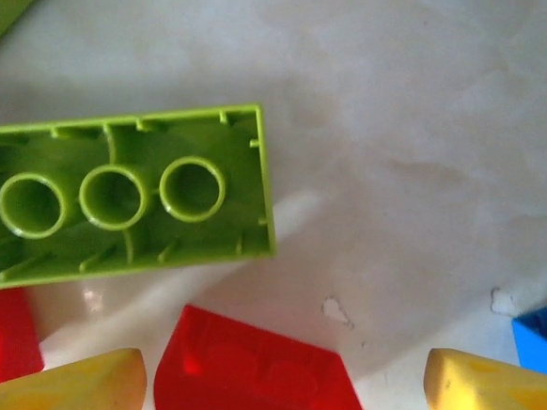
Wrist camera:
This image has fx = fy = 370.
Which horizontal direction in the frame leads the red lego at 266,398 to the lime lego at 125,196?
Left.
To put the lime lego at 125,196 at the red lego at 266,398, which way in the frame must it move? Answer with up or down.
Down.
